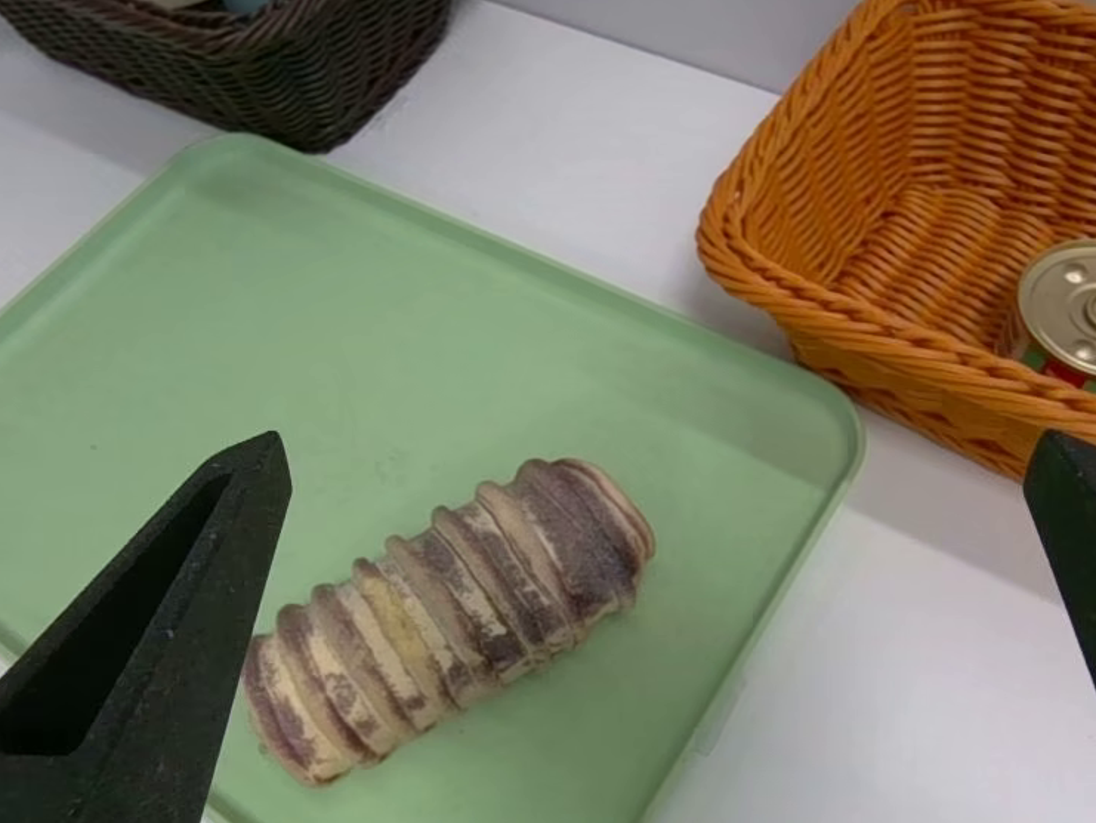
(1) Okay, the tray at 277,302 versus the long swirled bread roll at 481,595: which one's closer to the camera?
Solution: the long swirled bread roll
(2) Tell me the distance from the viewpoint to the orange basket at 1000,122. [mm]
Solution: about 414mm
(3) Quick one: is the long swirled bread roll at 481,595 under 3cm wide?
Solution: no
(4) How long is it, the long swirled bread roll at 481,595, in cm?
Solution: about 14.9cm
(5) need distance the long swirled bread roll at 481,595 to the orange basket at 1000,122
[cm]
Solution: about 30.6cm
